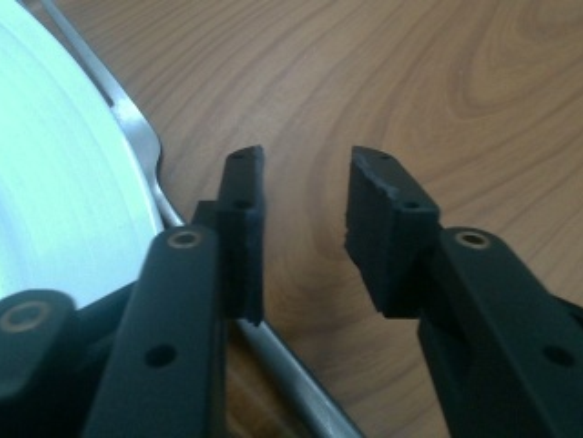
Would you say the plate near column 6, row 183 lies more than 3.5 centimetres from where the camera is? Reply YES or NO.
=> YES.
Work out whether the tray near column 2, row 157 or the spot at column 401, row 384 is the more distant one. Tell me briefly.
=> Probably the spot at column 401, row 384.
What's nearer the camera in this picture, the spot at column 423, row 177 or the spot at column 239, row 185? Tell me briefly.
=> That would be the spot at column 239, row 185.
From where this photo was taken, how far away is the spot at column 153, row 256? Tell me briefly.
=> Somewhere near 7.1 centimetres.
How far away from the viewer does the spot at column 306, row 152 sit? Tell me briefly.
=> About 12.6 centimetres from the camera.
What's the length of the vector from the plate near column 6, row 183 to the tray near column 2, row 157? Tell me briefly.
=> Somewhere around 0.6 centimetres.
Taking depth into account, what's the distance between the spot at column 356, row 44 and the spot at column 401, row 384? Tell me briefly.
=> My estimate is 11.2 centimetres.
